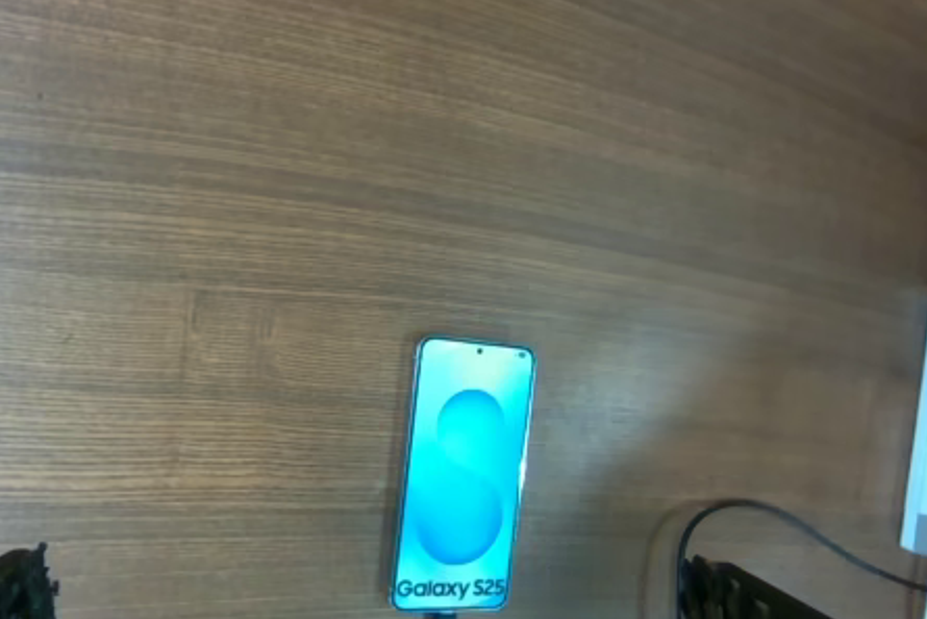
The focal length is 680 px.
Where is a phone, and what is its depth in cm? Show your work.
Location: (473, 372)
Edges: (449, 608), (478, 341)
Size in pixels = √((478 − 449)² + (608 − 341)²) = 269 px
Actual size ≈ 14.5 cm
Depth = focal length × actual size / size in pixels = 680 × 14.5 / 269 = 36.7 cm
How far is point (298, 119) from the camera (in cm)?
33.4
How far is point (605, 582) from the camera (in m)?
0.410
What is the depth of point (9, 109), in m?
0.289
